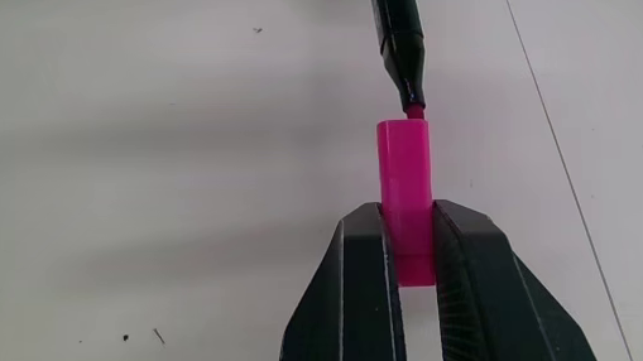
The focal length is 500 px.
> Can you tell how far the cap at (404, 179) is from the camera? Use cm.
9.8 cm
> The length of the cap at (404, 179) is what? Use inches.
1.3 in
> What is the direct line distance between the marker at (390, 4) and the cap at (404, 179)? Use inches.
2.4 in
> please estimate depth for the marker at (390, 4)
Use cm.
13.6 cm
